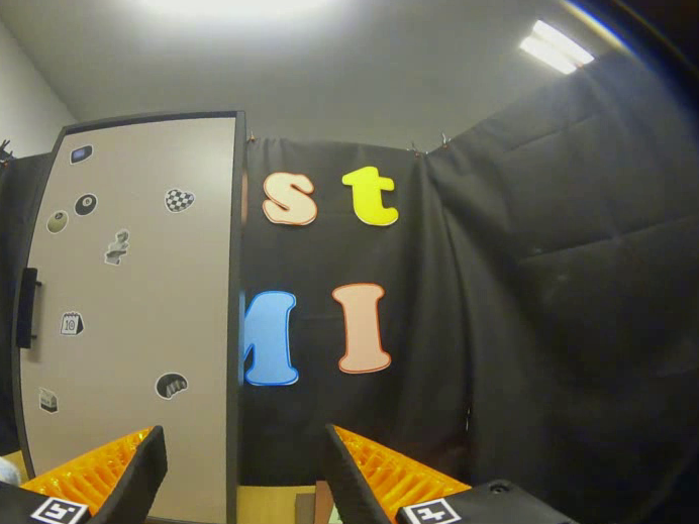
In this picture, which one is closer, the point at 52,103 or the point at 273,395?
the point at 273,395

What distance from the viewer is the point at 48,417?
274 mm

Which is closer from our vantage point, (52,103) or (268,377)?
(268,377)

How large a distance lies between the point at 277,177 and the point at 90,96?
77.08 inches

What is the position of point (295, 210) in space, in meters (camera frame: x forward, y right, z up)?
(1.067, -0.175, 0.198)

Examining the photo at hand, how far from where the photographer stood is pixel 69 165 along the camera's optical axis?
413 mm

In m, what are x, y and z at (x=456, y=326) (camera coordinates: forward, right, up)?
(0.921, 0.330, -0.204)

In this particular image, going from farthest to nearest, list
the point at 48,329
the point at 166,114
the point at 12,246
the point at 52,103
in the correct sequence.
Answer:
the point at 52,103
the point at 12,246
the point at 166,114
the point at 48,329

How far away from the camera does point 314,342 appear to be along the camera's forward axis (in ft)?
3.152

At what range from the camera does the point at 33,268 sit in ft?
1.041

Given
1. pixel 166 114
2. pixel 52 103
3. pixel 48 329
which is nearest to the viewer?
pixel 48 329

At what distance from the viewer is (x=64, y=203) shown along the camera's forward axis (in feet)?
1.277

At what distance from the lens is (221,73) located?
182.3cm

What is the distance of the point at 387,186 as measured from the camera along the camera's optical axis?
46.60 inches

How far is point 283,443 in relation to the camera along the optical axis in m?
0.859

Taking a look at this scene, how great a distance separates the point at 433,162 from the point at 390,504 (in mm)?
1267

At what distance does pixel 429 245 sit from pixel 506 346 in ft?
1.427

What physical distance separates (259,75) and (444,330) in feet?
7.170

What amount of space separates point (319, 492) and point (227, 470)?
32.1 cm

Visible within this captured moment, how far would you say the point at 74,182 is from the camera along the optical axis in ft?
1.333

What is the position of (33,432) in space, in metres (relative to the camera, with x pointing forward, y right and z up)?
(0.251, -0.475, -0.308)

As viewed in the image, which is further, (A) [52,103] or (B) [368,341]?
(A) [52,103]

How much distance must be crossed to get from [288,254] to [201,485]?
0.800 m
